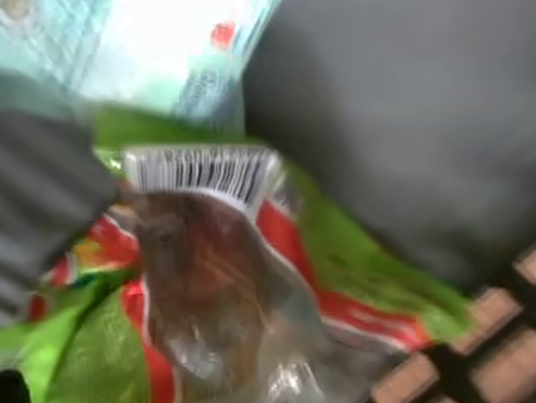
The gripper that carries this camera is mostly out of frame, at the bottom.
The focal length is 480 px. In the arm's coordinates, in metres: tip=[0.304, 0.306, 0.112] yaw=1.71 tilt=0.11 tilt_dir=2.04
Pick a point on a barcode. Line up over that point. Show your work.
Barcode: at (225, 169)
Spot straight below the gripper: (255, 266)
Gap right in the image: about -0.008 m
Gap up in the image: about 0.028 m
Image right, in the arm's axes = (cos(yaw), sin(yaw)) = (cos(1.71), sin(1.71)) = (-0.139, 0.990)
Image up, in the arm's axes = (-sin(yaw), cos(yaw)) = (-0.990, -0.139)
Move = gap right * image right + gap up * image up = -0.008 * (-0.139, 0.990) + 0.028 * (-0.990, -0.139) = (-0.027, -0.012) m
Target = tip + move = (0.304, 0.306) + (-0.027, -0.012) = (0.277, 0.294) m
Length of the move = sqrt((-0.027)^2 + (-0.012)^2) = 0.030 m
Lined up before the move (within 0.02 m)? 0.030 >= 0.02, so no
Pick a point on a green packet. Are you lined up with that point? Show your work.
Green packet: at (282, 273)
Spot straight below the gripper: (255, 266)
Gap right in the image: about 0.008 m
Gap up in the image: about -0.001 m
Image right, in the arm's axes = (cos(yaw), sin(yaw)) = (cos(1.71), sin(1.71)) = (-0.139, 0.990)
Image up, in the arm's axes = (-sin(yaw), cos(yaw)) = (-0.990, -0.139)
Move = gap right * image right + gap up * image up = 0.008 * (-0.139, 0.990) + (-0.001) * (-0.990, -0.139) = (0.000, 0.008) m
Target = tip + move = (0.304, 0.306) + (0.000, 0.008) = (0.304, 0.314) m
Length of the move = sqrt(0.000^2 + 0.008^2) = 0.008 m
Lined up (within 0.02 m)? 0.008 < 0.02, so yes
